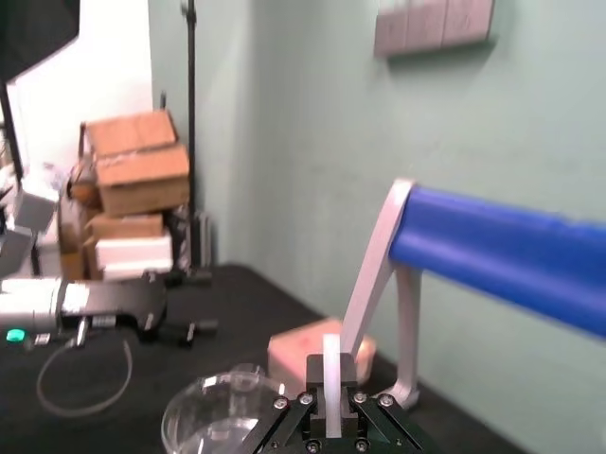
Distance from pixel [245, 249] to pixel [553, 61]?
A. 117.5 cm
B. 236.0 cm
A

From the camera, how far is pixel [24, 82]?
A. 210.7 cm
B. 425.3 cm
A

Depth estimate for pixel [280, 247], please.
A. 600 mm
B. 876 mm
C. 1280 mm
C

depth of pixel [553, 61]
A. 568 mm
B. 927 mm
A

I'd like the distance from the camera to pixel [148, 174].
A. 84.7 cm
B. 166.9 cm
B

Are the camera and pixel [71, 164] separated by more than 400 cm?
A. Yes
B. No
B

